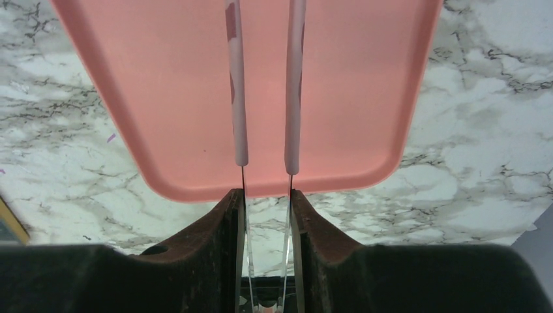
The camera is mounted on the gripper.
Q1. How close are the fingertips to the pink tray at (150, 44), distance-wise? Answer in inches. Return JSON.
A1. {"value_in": 4.9}

